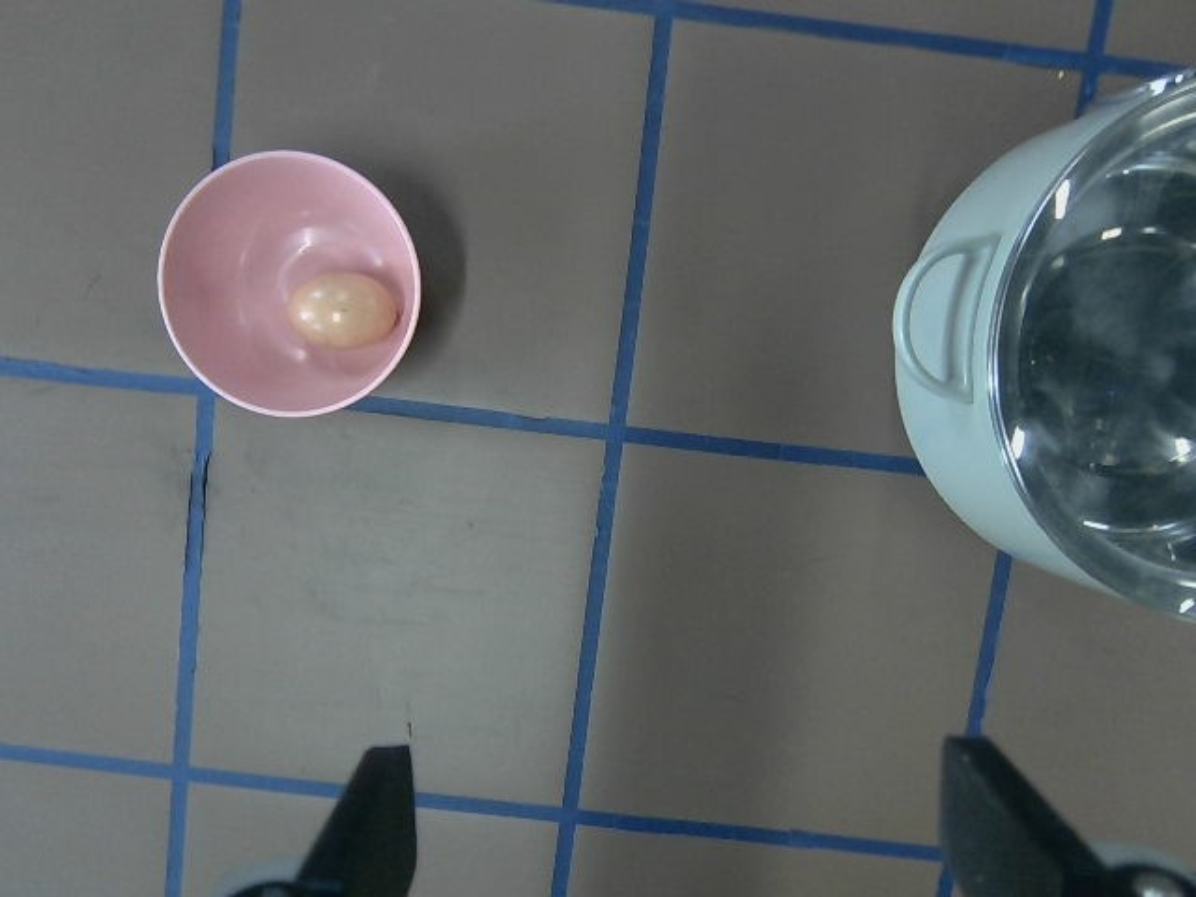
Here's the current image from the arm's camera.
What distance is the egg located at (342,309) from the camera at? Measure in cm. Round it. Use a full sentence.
In camera coordinates, the egg located at (342,309) has a depth of 47 centimeters.
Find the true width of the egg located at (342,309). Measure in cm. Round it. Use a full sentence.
To fit around the egg located at (342,309), the fingers should spread 4 centimeters.
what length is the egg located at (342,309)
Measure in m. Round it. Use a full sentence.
A ruler laid along the egg located at (342,309) would read about 0.06 meters.
